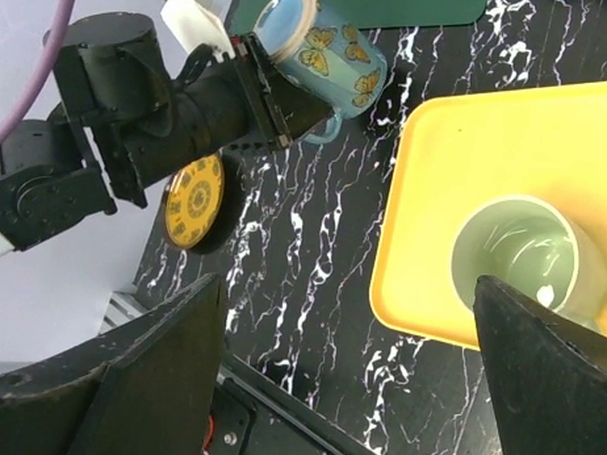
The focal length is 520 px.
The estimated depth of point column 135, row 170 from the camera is 380 millimetres.
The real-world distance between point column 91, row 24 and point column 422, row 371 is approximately 365 millimetres.
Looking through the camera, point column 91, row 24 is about 344 millimetres away.
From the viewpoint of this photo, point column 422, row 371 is 441 millimetres away.
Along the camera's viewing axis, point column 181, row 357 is 114 millimetres out.
